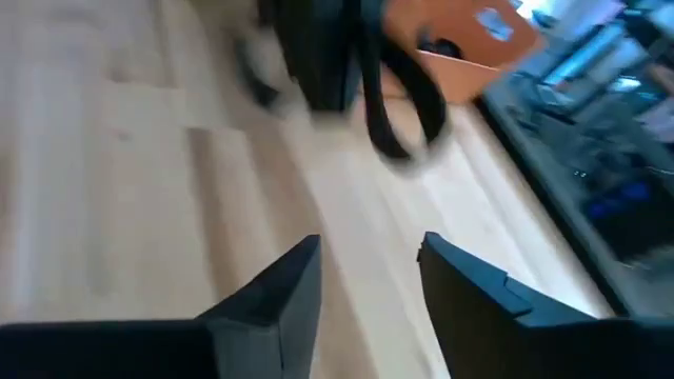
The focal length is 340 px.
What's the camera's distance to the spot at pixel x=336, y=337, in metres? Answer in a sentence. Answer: From where the picture was taken, the spot at pixel x=336, y=337 is about 0.215 m away.
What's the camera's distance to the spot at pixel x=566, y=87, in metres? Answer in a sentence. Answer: From where the picture was taken, the spot at pixel x=566, y=87 is about 3.327 m away.
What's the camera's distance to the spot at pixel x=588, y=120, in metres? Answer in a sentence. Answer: From where the picture was taken, the spot at pixel x=588, y=120 is about 2.779 m away.
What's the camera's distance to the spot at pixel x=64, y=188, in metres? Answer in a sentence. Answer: From where the picture was taken, the spot at pixel x=64, y=188 is about 0.188 m away.
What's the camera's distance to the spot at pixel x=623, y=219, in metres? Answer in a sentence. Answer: From where the picture was taken, the spot at pixel x=623, y=219 is about 2.302 m away.
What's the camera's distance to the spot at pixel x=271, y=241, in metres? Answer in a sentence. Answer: From where the picture was taken, the spot at pixel x=271, y=241 is about 0.230 m away.
